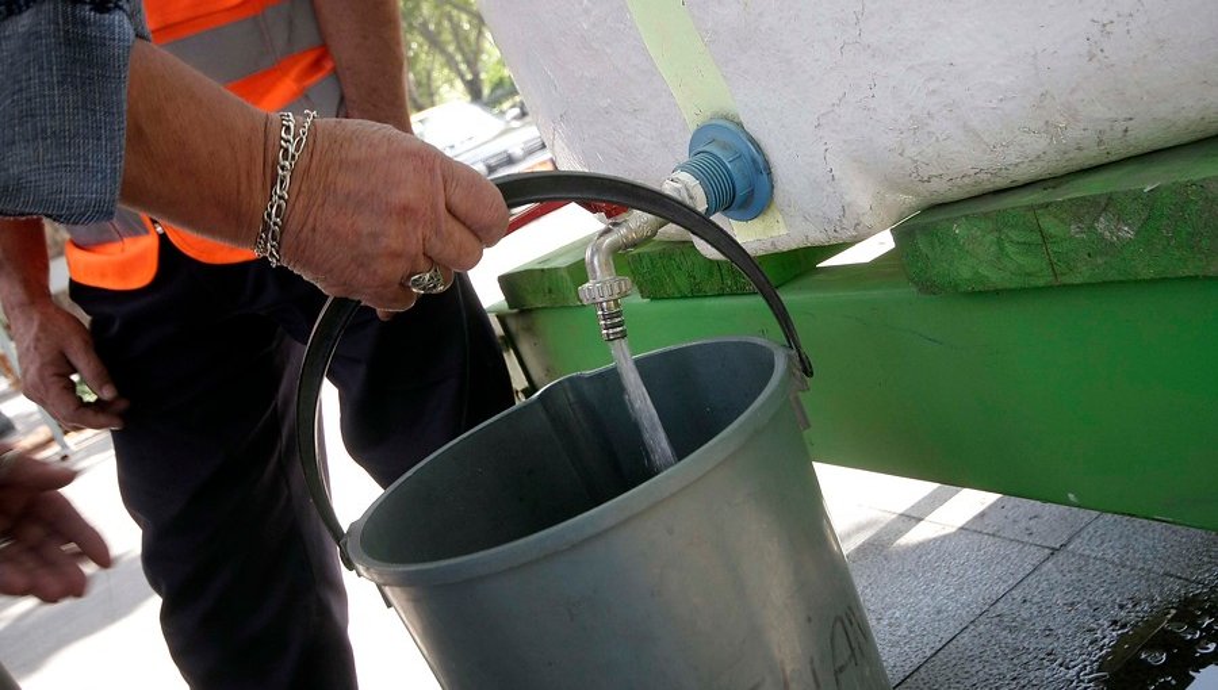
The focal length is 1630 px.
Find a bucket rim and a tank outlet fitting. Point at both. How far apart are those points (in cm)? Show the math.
Bucket rim: at (596, 514), depth ≈ 86.1 cm
Tank outlet fitting: at (728, 171), depth ≈ 112.1 cm
Offset across the image ≈ 22.7 cm
Depth offset = 112.1 − 86.1 = 26.0 cm
Total distance = √(offset across the image² + depth offset²) = √(22.7² + 26.0²) = 34.5 cm
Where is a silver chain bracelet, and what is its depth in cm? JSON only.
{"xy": [282, 184], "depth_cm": 93.5}
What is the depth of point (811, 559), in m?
0.95
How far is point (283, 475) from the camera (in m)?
1.41
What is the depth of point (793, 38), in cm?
104.3
